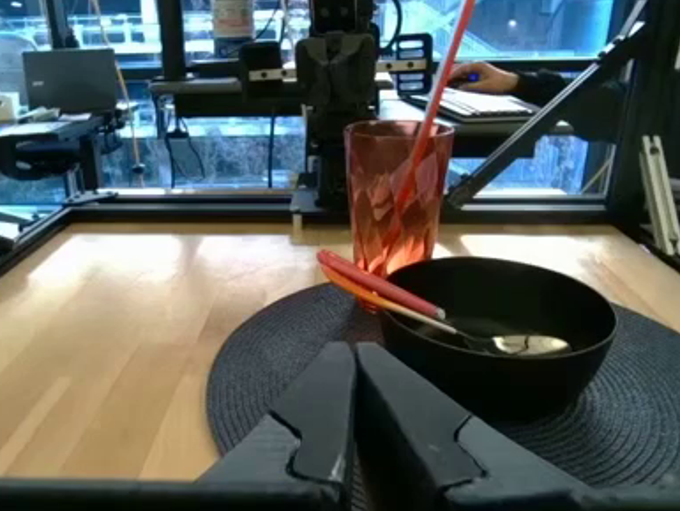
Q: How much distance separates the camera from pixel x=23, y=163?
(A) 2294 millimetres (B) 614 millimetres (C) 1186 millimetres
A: (A)
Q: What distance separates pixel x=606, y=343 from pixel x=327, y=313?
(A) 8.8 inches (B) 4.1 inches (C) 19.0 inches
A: (A)
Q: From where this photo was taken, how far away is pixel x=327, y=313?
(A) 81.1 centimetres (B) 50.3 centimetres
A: (B)
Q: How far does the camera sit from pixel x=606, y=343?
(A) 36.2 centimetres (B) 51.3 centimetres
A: (A)
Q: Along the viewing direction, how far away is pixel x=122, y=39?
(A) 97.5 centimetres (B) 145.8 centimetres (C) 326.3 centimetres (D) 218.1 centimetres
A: (C)
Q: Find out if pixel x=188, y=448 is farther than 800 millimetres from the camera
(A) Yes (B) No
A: (B)
